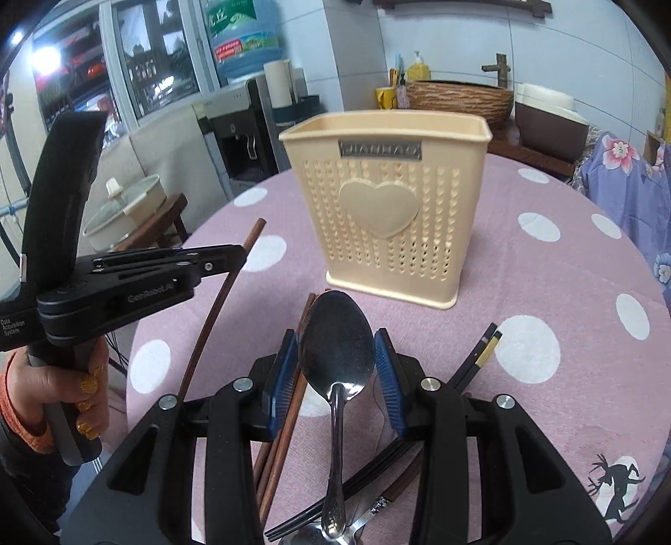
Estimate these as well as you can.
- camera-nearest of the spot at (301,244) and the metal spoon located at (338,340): the metal spoon located at (338,340)
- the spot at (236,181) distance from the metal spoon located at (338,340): 1.087 metres
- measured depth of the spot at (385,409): 0.166 metres
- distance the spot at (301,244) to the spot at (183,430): 0.281 metres
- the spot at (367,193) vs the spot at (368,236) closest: the spot at (367,193)
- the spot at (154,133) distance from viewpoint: 0.704 metres
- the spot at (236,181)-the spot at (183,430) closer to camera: the spot at (183,430)
